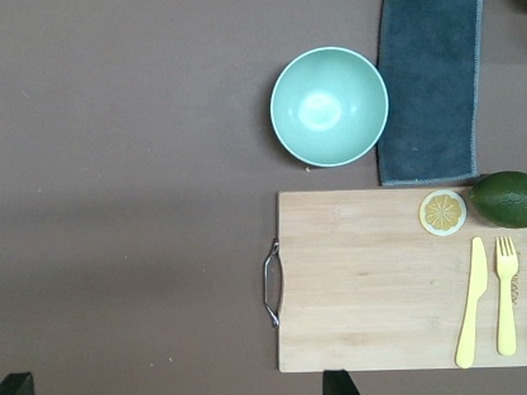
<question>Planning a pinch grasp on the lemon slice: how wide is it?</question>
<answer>5.7 centimeters</answer>
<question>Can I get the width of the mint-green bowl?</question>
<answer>13.1 centimeters</answer>
